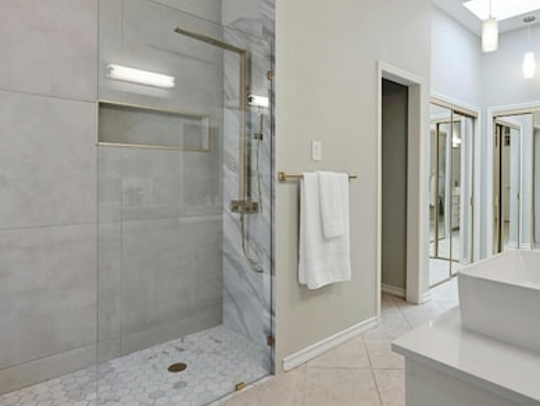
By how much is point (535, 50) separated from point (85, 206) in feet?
14.3

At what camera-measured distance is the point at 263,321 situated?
2.22m

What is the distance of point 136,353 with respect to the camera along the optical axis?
2.29 metres

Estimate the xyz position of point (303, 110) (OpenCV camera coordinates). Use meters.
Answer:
(0.22, -0.58, 2.14)

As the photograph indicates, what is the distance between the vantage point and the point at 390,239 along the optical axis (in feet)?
11.0

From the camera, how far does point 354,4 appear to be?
2365 millimetres

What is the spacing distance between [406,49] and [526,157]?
90.2 inches

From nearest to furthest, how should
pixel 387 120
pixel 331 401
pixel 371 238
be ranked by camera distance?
pixel 331 401 → pixel 371 238 → pixel 387 120

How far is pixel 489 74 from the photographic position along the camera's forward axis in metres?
3.81

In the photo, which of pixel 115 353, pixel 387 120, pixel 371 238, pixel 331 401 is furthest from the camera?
pixel 387 120

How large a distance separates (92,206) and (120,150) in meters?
0.40

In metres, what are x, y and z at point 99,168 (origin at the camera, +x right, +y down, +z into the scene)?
(-0.92, -0.20, 2.04)

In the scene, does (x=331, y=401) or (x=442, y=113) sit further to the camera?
(x=442, y=113)

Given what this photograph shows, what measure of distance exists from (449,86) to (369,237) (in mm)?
1983

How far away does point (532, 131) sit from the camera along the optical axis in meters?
3.70

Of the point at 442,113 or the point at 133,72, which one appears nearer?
the point at 133,72

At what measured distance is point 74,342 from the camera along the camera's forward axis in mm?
2238

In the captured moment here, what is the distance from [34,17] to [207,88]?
0.95 metres

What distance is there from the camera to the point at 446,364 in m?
0.75

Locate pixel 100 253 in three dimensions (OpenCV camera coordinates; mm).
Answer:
(-923, 268, 2101)

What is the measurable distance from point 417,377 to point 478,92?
402cm

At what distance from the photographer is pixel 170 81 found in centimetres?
211
